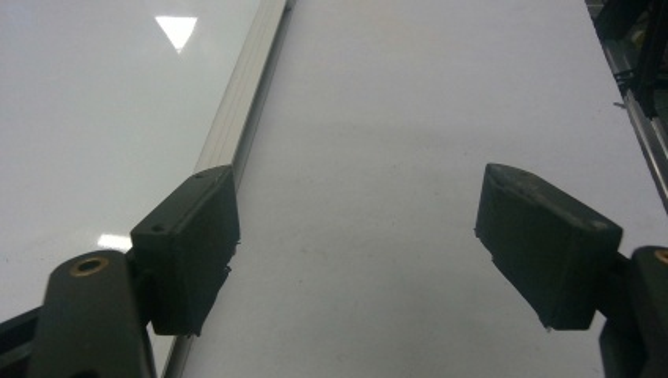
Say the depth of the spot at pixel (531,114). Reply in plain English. Approximately 6.9 inches.
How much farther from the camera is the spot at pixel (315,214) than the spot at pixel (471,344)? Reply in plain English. 1.2 inches farther.
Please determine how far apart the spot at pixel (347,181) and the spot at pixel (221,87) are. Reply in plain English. It's about 3.8 inches.
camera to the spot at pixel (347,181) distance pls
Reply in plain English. Estimated at 6.3 inches.
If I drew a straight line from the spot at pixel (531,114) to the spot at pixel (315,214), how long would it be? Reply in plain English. About 4.8 inches, straight-line.
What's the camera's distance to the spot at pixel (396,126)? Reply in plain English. The spot at pixel (396,126) sits about 6.9 inches away.
